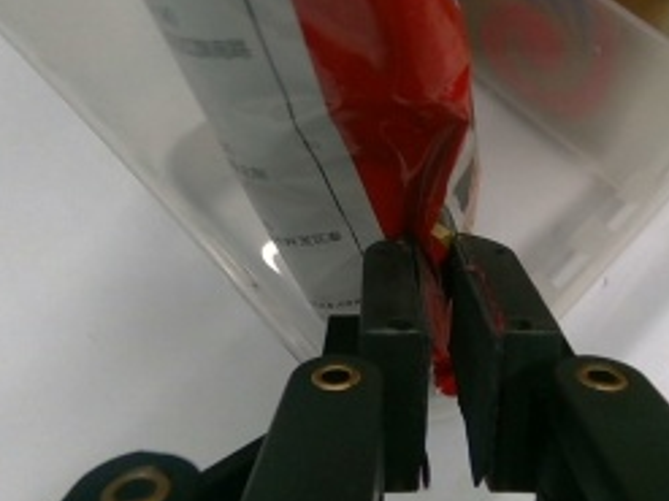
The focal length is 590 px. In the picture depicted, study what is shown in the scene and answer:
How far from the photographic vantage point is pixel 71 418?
17.7cm

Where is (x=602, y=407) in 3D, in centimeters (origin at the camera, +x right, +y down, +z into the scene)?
(3.0, 1.7, 6.3)

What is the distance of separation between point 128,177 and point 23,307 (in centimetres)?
5.3

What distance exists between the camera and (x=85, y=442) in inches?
6.85

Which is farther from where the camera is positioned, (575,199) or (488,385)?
(575,199)

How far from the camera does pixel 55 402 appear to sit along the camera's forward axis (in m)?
0.179

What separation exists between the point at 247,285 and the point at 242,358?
0.89 inches

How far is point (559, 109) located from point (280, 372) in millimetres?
121

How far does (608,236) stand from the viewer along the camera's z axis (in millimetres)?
183

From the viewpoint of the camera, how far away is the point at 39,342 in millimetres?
186

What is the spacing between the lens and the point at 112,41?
8.94 inches

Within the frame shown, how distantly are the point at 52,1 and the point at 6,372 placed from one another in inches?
5.67

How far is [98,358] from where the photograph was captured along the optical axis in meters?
0.183

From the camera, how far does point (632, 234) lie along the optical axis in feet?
0.600

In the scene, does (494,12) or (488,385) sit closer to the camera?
(488,385)

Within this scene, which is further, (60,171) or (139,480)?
(60,171)

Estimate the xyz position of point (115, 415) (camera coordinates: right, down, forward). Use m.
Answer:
(-0.064, 0.048, 0.176)

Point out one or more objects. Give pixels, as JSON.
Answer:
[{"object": "bin", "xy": [71, 101]}]
